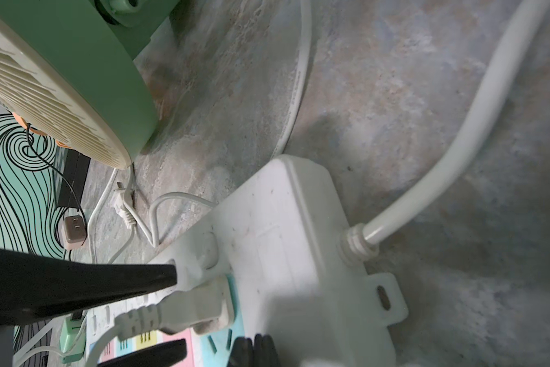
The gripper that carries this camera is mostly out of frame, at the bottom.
To line up with the loose white plug at 123,205, the gripper must shift left.
Distance from the claw tips to the power strip at 294,248 is estimated at 4 centimetres.
Seen from the camera, the loose white plug at 123,205 lies at a depth of 30 centimetres.
